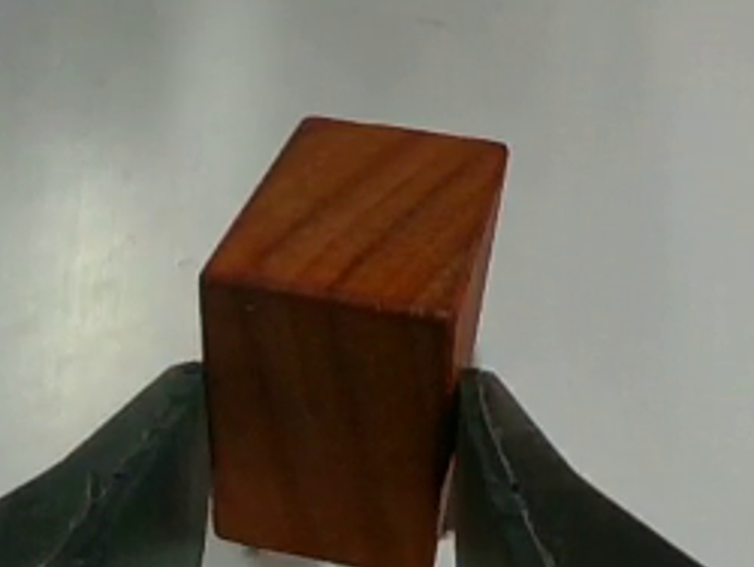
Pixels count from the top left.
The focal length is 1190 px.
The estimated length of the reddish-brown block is 58 millimetres.
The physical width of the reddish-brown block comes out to 31 millimetres.
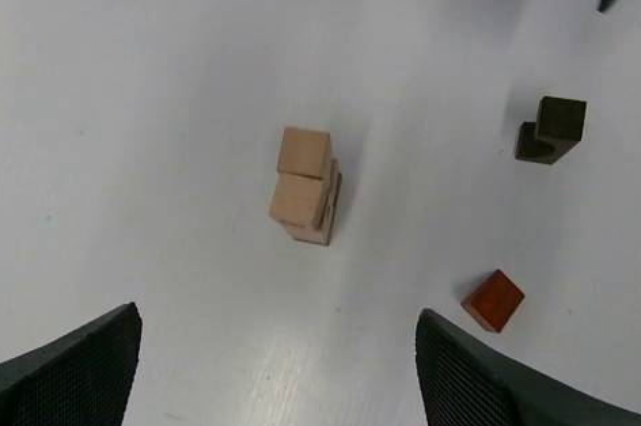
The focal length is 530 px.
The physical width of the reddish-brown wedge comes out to 32 millimetres.
